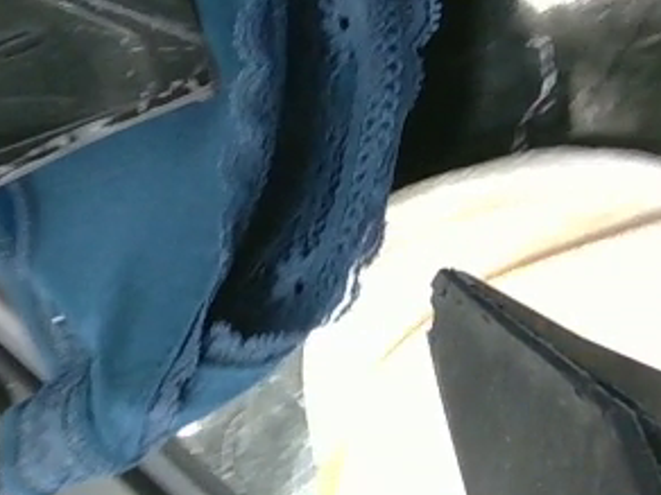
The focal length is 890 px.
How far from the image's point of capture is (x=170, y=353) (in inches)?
7.33

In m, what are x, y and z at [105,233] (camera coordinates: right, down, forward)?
(-0.053, -0.003, 0.203)

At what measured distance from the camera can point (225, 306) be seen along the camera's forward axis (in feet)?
0.604

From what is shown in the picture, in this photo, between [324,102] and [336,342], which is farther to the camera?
[336,342]

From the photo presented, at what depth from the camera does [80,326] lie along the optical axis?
0.207m

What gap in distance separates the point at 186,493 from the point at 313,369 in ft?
0.356

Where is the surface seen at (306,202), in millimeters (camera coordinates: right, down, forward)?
(-5, -9, 178)

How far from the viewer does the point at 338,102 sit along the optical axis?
0.565ft

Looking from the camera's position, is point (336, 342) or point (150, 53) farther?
point (336, 342)

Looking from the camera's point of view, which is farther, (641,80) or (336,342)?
(336,342)

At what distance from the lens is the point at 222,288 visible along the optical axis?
0.603 feet

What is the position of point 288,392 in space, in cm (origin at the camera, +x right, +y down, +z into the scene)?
(-1.3, 4.1, 25.9)

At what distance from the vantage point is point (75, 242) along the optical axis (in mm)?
209

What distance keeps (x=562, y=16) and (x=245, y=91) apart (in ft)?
0.209

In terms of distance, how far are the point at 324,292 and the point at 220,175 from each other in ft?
0.105

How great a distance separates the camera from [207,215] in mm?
183

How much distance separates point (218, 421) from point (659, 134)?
0.540 ft

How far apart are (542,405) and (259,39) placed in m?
0.085

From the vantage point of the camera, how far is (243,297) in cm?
18.3

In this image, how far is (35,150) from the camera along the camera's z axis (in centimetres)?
16.9
